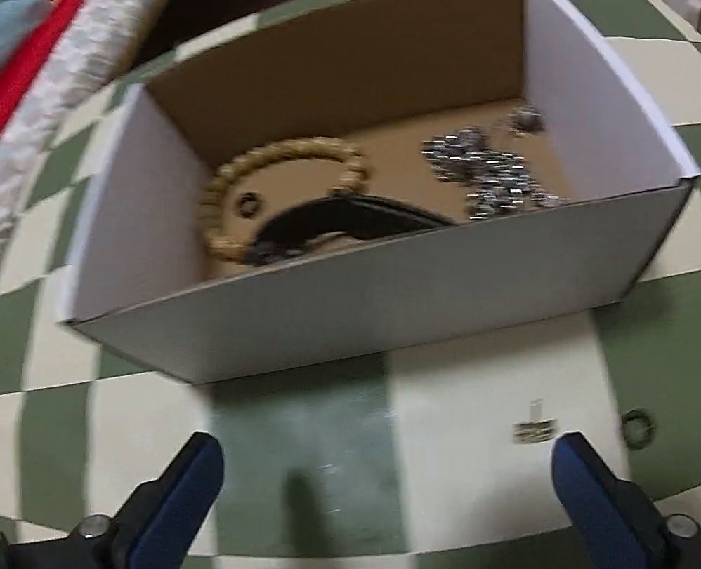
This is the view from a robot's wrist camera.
The camera's distance to the point at (404, 447) comes out to 13.6 cm.
From the camera's viewpoint, the farther of the point at (27, 374) and the point at (253, 9) is the point at (253, 9).
A string stretched from the point at (194, 153) to the point at (627, 275) would measure 19.9 cm.
